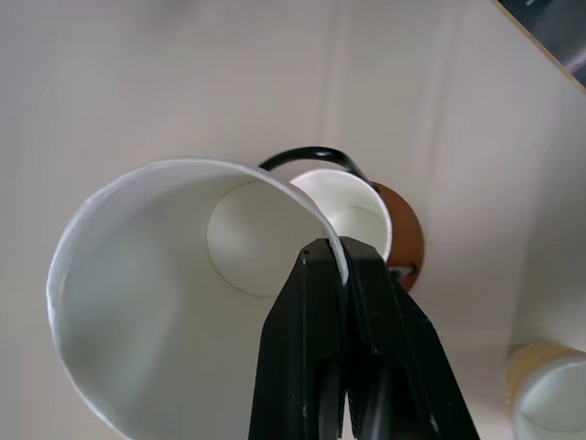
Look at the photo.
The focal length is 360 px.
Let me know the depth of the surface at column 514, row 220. Close to 9.8in.
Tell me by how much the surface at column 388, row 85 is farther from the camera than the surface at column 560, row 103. Looks like 1.7in.
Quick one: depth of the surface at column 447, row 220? Around 10.4in.
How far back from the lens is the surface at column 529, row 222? Roughly 9.7in from the viewpoint.
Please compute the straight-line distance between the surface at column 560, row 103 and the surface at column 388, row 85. About 4.7in.
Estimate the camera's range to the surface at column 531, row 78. Close to 9.9in.
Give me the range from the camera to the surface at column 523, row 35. About 10.0in from the camera.
